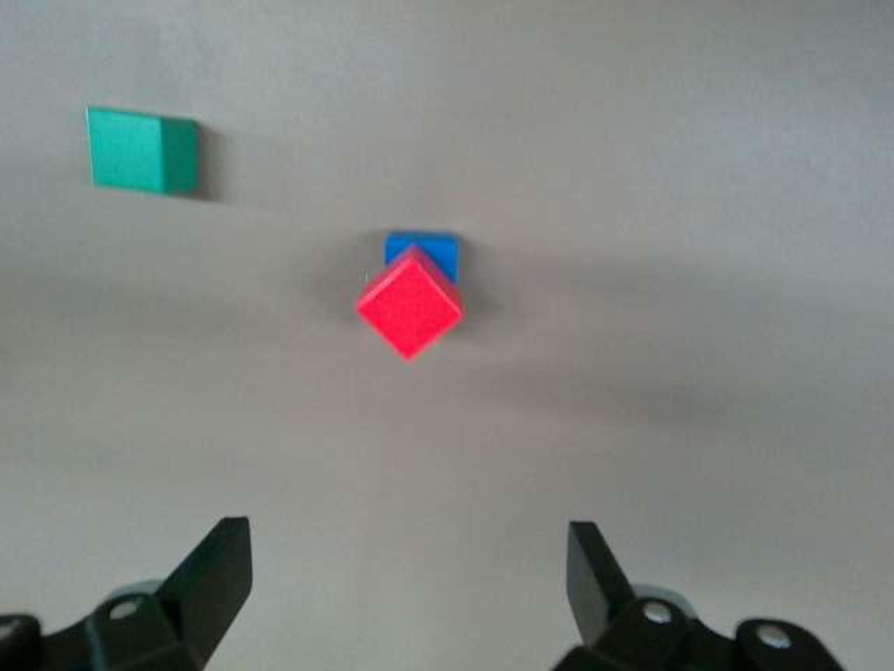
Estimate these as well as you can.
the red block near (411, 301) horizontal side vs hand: Left
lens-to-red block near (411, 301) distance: 34.0 cm
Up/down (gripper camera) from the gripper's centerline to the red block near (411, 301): Up
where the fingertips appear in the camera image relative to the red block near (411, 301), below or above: Below
